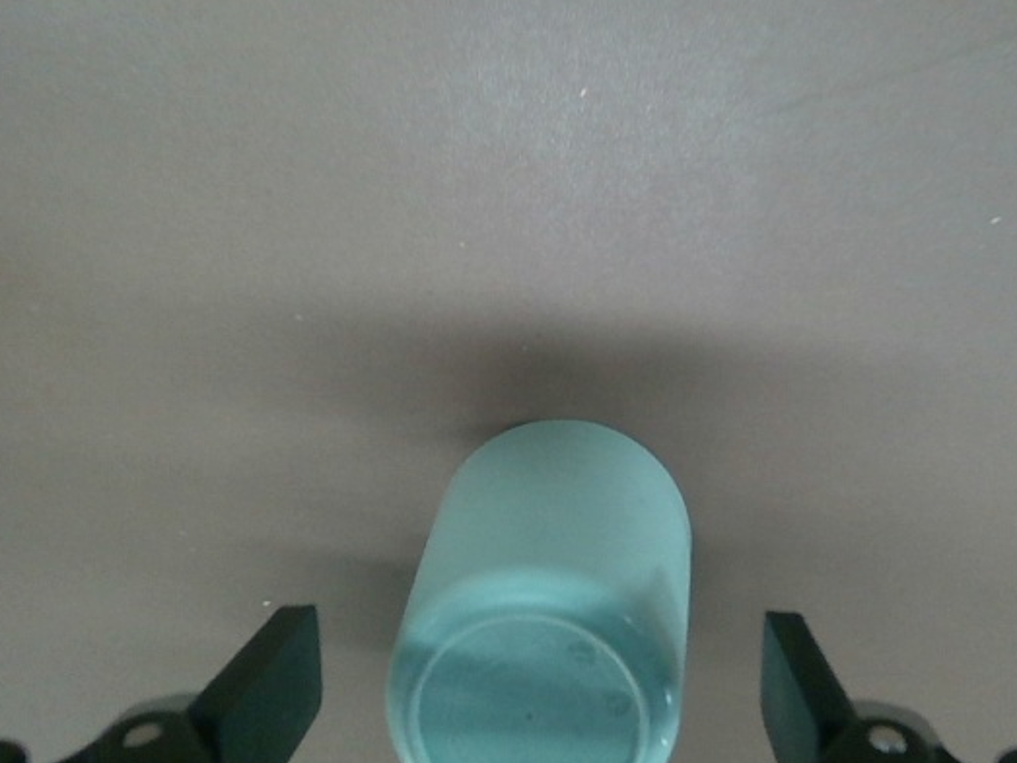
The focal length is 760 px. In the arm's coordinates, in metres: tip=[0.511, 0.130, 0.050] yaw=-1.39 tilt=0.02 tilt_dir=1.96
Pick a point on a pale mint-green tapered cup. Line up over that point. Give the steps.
Pale mint-green tapered cup: at (539, 635)
Spot straight below the gripper: (548, 629)
Error right in the picture: about 0.000 m
Error up in the picture: about 0.013 m
Picture right, in the arm's axes = (cos(yaw), sin(yaw)) = (cos(-1.39), sin(-1.39)) = (0.180, -0.984)
Picture up, in the arm's axes = (-sin(yaw), cos(yaw)) = (0.984, 0.180)
Move = error right * picture right + error up * picture up = 0.000 * (0.180, -0.984) + 0.013 * (0.984, 0.180) = (0.013, 0.002) m
New position = tip + move = (0.511, 0.130) + (0.013, 0.002) = (0.524, 0.132) m
Length of the move = sqrt(0.013^2 + 0.002^2) = 0.013 m
Already lined up (within 0.02 m)? 0.013 < 0.02, so yes
